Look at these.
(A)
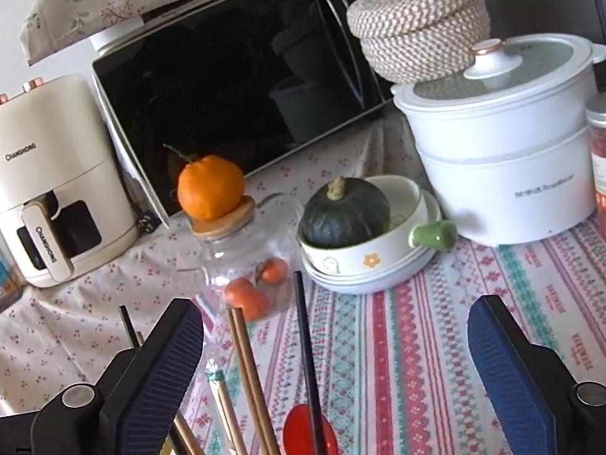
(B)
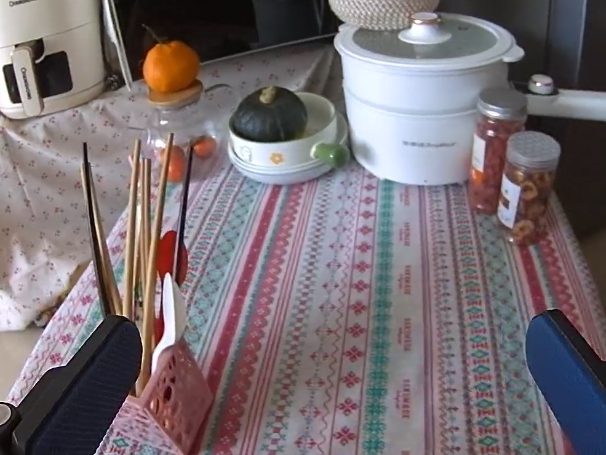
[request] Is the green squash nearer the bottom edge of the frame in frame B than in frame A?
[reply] no
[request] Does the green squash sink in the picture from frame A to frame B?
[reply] no
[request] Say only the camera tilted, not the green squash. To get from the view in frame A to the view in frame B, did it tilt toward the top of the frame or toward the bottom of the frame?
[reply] toward the bottom of the frame
